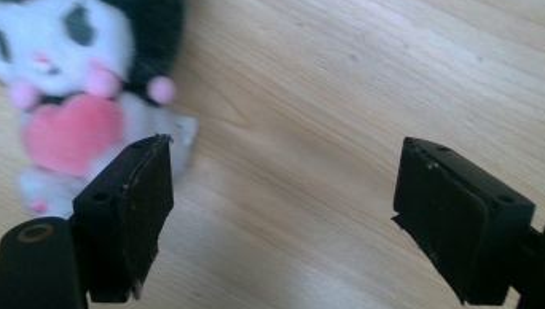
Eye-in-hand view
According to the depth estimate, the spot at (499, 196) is 6.9 cm from the camera.
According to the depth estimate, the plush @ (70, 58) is 10.3 cm from the camera.
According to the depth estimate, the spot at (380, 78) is 15.2 cm from the camera.
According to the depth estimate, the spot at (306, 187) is 15.6 cm from the camera.
